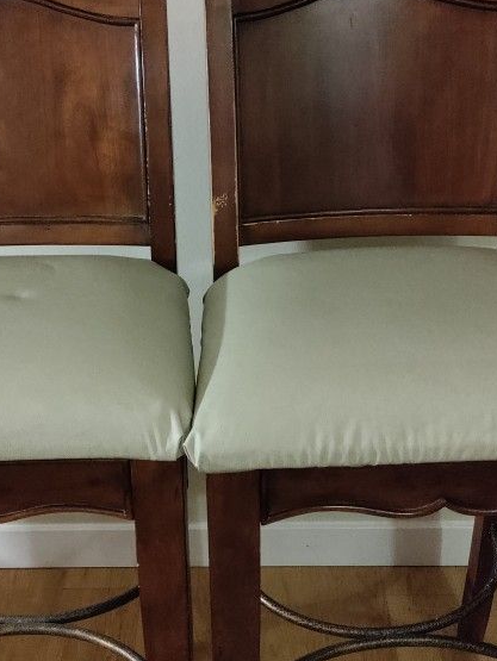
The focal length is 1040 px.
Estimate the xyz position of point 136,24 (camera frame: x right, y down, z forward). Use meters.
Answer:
(-0.13, -0.36, 1.19)

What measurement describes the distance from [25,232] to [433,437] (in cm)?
60

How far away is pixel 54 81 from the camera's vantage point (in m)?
1.22

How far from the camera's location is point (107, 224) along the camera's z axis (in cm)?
126

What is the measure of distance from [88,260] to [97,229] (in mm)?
62

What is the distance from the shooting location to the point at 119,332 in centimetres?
101

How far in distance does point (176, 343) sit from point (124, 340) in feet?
0.22

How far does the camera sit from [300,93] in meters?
1.23

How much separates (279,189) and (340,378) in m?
0.39

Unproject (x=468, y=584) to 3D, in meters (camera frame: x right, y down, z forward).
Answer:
(0.31, 0.36, 1.51)

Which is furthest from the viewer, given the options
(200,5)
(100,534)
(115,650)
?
(100,534)

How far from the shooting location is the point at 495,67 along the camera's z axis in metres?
1.23

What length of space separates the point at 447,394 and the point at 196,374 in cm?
27

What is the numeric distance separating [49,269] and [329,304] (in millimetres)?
333

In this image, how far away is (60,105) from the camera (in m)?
1.23

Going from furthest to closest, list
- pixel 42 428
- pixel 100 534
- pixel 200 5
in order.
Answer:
pixel 100 534, pixel 200 5, pixel 42 428

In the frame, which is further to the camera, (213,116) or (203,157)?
(203,157)

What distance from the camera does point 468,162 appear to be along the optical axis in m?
1.26

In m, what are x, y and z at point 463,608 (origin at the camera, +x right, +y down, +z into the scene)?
(0.26, 0.34, 1.30)

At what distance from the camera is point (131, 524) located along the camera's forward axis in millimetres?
1705

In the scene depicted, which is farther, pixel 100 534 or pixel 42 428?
pixel 100 534

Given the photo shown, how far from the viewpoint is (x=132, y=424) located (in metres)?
0.90

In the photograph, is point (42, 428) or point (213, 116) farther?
point (213, 116)
